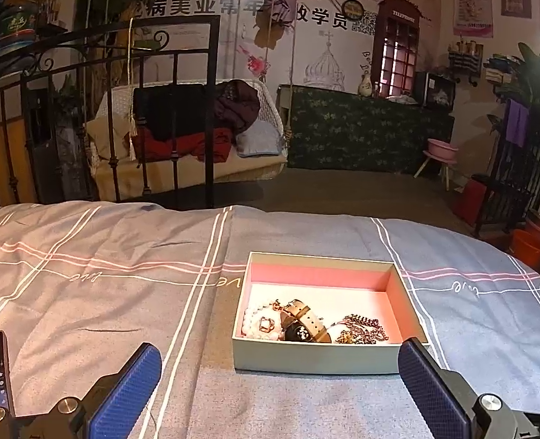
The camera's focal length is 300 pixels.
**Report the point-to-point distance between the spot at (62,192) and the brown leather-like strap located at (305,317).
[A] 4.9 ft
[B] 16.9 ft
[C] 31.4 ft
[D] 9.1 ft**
[A]

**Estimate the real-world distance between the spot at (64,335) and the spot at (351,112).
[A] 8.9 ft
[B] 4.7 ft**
[A]

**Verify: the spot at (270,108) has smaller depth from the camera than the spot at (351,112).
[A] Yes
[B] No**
[A]

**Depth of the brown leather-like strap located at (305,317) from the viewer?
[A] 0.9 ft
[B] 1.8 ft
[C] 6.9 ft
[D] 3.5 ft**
[A]

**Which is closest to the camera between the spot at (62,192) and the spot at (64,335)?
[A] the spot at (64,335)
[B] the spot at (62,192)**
[A]

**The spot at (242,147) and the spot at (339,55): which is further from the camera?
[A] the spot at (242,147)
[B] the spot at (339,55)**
[B]

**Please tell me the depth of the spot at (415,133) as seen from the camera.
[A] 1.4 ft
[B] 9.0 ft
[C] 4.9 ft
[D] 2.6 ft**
[B]

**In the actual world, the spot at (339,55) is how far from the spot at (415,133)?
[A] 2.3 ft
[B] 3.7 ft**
[B]

